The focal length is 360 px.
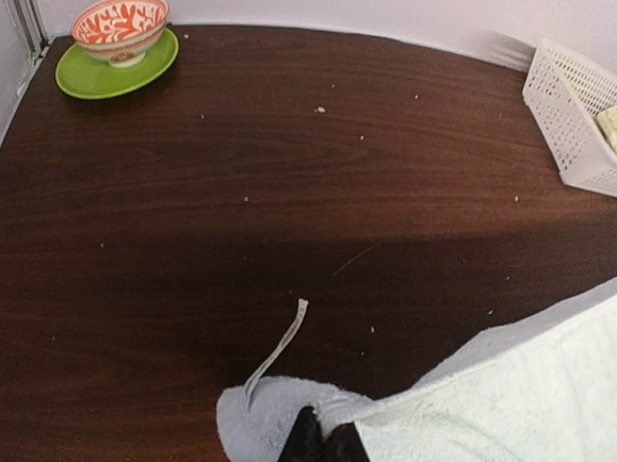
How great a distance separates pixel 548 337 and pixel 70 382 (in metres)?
0.421

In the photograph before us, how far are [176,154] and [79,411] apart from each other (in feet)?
0.777

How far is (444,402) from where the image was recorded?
23.5cm

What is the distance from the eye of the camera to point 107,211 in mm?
279

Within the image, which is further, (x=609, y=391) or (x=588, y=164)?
(x=588, y=164)

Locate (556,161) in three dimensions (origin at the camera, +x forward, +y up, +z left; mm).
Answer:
(423, 102, -355)

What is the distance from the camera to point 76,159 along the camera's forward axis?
296 mm

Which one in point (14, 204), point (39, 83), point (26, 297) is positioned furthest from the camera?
point (39, 83)

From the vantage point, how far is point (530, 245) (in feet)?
1.141

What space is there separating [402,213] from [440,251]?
0.052 meters

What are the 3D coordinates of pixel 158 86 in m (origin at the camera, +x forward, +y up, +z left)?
(0.357, 0.162, 0.169)

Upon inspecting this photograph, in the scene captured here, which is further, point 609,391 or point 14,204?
point 609,391

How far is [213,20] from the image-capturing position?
45.5 centimetres

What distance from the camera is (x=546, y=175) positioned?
16.29 inches

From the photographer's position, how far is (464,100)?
1.469ft

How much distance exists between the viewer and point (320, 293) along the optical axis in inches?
11.06

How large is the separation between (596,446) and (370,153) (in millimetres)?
410

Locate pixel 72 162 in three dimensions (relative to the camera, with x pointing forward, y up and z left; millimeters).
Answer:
(294, 67, 229)

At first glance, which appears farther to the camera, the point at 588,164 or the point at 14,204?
the point at 588,164

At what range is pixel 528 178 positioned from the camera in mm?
400

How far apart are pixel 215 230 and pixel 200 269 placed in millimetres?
37

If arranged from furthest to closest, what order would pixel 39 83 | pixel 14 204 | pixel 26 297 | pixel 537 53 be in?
pixel 537 53 → pixel 39 83 → pixel 14 204 → pixel 26 297

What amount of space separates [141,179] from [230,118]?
11.1 centimetres
